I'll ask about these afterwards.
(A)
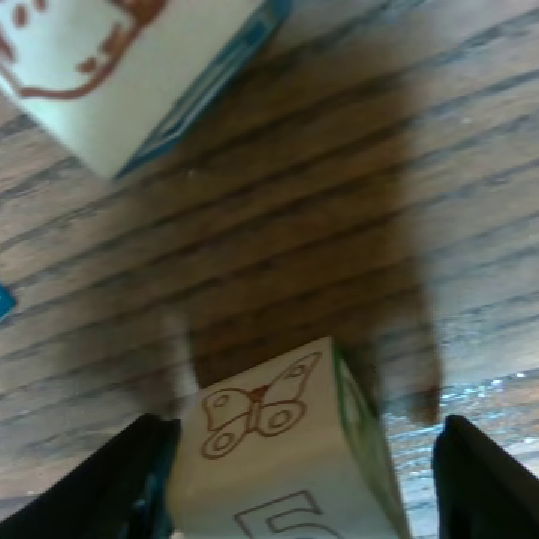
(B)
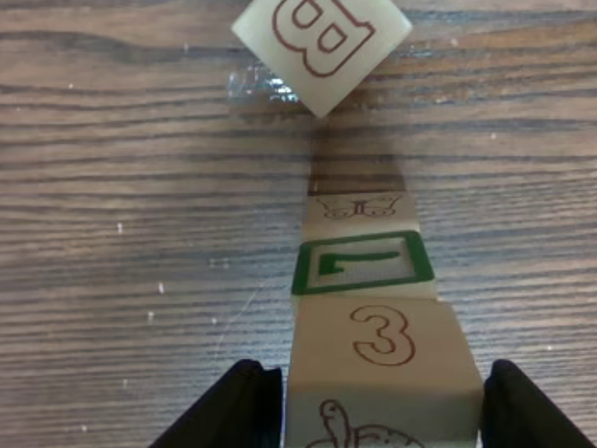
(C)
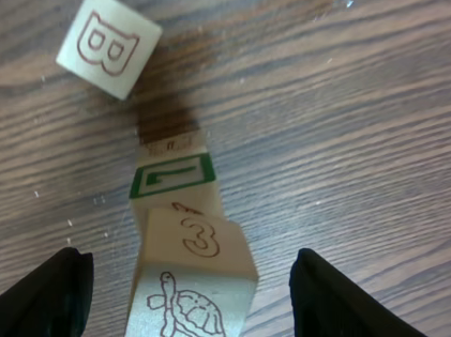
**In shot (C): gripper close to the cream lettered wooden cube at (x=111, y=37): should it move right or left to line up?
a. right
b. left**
b. left

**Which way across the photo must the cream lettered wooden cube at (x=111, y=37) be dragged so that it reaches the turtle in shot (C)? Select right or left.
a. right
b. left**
a. right

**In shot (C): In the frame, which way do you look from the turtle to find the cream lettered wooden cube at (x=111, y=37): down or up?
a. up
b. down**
a. up

